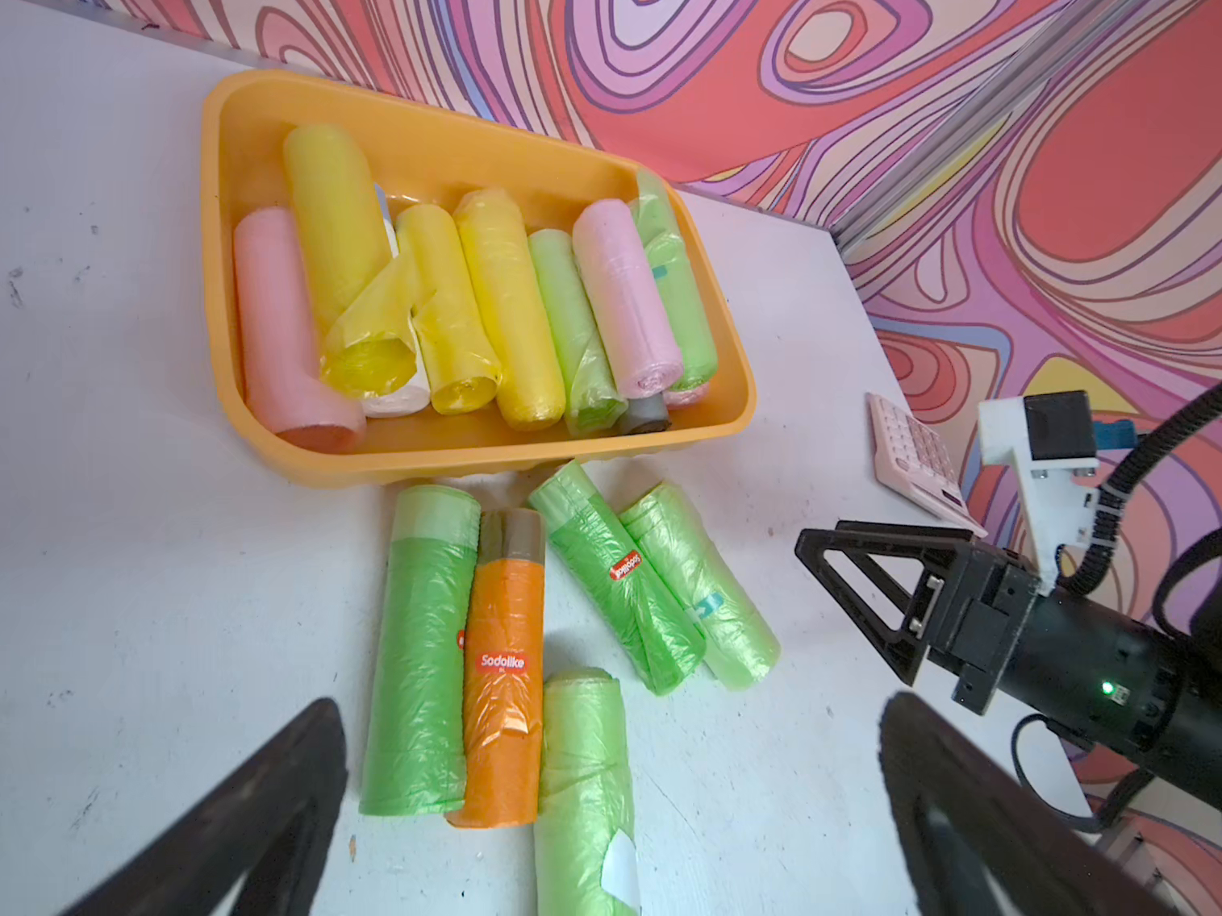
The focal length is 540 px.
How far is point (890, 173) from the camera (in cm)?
74.1
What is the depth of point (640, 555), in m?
0.36
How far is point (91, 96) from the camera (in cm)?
33.7
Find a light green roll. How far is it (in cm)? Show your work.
Location: (661, 521)
Edge pixels: (680, 601), (730, 570)
Apparent size = √((730 - 680)² + (601 - 570)²) = 59 px
Physical size ≈ 3.9 cm
Depth = focal length · physical size / apparent size = 540 · 3.9 / 59 = 35.7 cm
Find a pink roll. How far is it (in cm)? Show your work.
Location: (612, 259)
Edge pixels: (591, 205), (657, 393)
Apparent size = √((657 - 591)² + (393 - 205)²) = 199 px
Physical size ≈ 13.6 cm
Depth = focal length · physical size / apparent size = 540 · 13.6 / 199 = 36.9 cm
